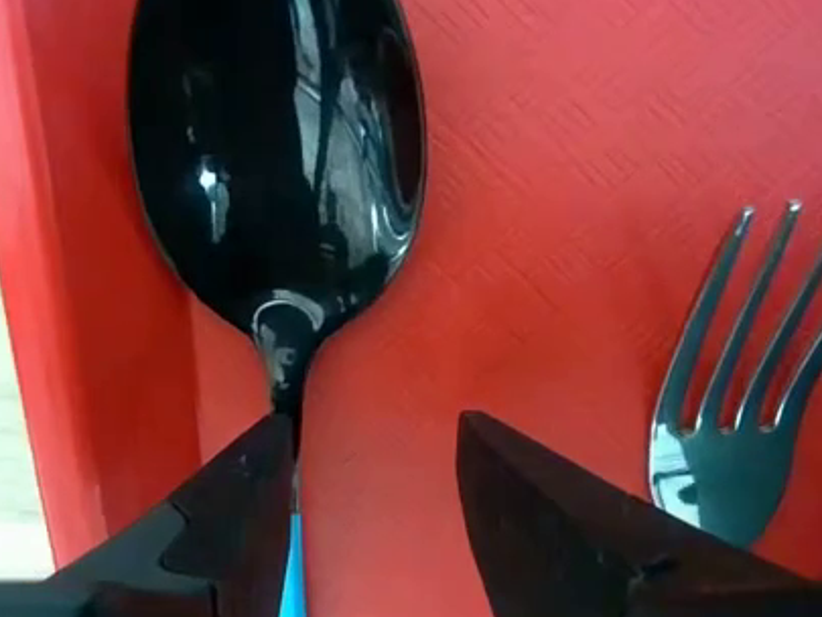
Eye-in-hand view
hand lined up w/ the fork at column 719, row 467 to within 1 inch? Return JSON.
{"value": false}
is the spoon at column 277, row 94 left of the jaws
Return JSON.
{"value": true}
